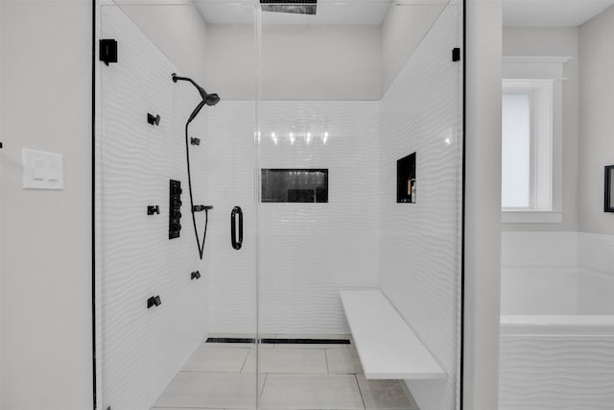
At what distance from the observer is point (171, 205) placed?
1.66 m

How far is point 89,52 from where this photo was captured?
149cm

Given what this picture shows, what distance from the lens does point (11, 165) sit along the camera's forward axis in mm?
1144

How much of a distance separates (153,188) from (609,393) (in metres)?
2.28

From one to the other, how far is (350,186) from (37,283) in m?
1.42

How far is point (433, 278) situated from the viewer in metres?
1.69

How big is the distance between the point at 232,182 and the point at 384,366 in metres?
1.10

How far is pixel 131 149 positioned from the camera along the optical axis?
5.31 ft

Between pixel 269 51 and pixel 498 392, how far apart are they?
192 cm

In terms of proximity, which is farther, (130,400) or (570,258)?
(570,258)

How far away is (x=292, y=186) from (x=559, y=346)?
1431mm

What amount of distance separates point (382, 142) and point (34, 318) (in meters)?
1.71

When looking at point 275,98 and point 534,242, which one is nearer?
point 275,98

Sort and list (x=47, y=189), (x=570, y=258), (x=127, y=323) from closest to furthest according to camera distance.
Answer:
1. (x=47, y=189)
2. (x=127, y=323)
3. (x=570, y=258)

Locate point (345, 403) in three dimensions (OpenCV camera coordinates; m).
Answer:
(0.20, 1.02, 1.76)

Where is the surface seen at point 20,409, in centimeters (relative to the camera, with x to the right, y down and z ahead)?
(-102, 73, 122)

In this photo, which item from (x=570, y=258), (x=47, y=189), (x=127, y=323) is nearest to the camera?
(x=47, y=189)

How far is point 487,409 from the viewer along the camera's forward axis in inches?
57.8

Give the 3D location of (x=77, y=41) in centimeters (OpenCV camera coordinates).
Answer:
(-95, -68, 142)

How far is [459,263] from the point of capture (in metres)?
1.52

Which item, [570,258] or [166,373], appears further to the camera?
[570,258]

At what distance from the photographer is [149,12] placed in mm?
1663

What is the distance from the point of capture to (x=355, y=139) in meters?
1.86
